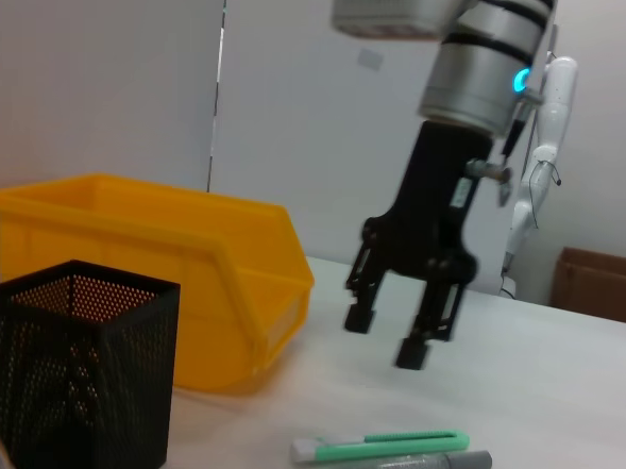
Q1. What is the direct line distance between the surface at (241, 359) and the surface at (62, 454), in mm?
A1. Looks like 153 mm.

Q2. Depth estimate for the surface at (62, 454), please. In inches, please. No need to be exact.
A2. I'd estimate 12 in.

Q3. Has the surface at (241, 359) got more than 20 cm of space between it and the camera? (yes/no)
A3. Yes.

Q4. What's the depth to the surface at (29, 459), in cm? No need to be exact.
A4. Roughly 32 cm from the viewpoint.

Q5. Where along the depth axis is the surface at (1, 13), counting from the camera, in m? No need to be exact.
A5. Roughly 0.51 m.

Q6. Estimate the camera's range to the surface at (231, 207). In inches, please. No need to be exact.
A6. That's 22 in.

